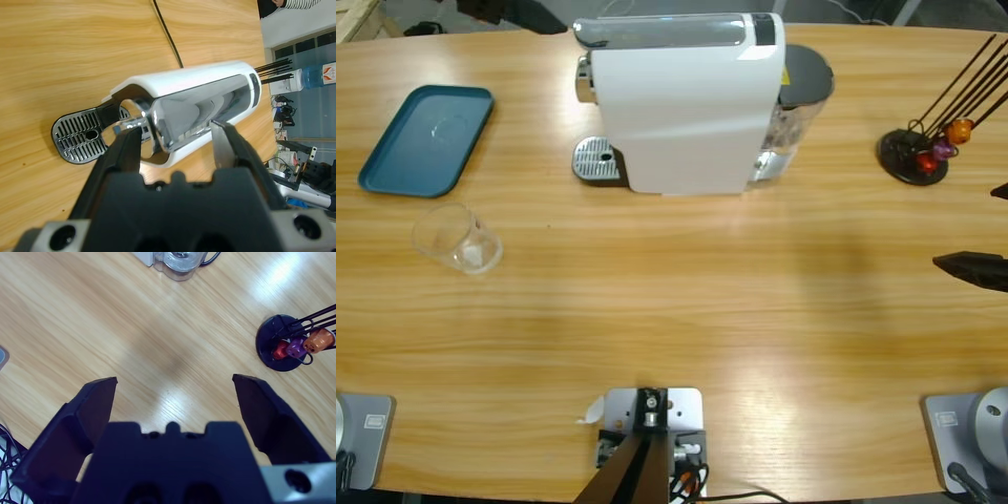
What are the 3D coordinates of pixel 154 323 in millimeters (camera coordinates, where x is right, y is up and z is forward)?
(-33, 112, 283)

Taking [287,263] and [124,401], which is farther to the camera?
[287,263]

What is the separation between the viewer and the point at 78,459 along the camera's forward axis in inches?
3.03

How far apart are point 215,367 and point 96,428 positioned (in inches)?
9.91

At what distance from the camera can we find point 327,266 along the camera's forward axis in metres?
0.32

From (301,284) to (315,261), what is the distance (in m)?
0.07

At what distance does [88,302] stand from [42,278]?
89 mm

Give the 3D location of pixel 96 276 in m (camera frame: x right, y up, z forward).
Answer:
(-0.133, 0.190, 0.270)

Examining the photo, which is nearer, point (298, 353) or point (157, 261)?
point (298, 353)

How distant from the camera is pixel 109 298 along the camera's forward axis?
273 millimetres

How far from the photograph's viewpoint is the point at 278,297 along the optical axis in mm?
308

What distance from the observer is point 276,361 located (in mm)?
300

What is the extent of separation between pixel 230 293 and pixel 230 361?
12.9 cm

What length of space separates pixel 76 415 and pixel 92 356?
0.763 ft

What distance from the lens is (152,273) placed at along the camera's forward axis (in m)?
0.28

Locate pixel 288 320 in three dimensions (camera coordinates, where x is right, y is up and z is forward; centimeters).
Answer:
(22.3, 12.6, 29.7)

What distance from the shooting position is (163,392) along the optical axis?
287mm

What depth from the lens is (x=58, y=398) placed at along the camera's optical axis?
0.27m

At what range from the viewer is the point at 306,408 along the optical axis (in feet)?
1.05

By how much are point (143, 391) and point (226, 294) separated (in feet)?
0.79

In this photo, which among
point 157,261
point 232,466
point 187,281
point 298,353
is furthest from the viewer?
point 187,281

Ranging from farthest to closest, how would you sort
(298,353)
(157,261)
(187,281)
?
(187,281) → (157,261) → (298,353)
